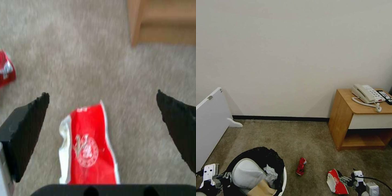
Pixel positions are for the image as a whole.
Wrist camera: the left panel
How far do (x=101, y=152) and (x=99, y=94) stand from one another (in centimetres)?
11.0

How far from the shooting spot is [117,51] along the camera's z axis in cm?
37.0

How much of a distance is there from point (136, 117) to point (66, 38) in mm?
264

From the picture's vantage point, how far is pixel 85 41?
38.6 centimetres

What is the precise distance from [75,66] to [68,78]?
33 millimetres

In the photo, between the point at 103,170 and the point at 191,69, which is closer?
the point at 103,170

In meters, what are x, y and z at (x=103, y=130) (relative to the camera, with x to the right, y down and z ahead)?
(0.010, 0.047, 0.257)

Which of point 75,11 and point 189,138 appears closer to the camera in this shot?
point 189,138

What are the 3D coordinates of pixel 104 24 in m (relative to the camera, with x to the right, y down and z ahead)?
(0.019, -0.173, 0.417)

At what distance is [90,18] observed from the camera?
16.94 inches

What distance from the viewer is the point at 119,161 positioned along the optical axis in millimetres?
251

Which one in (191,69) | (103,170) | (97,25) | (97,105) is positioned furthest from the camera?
(97,25)

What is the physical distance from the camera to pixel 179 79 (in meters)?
0.33

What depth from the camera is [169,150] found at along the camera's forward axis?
26.0cm

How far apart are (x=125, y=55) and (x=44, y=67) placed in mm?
219

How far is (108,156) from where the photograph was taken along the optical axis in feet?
0.77

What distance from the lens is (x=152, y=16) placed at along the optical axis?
0.32 m
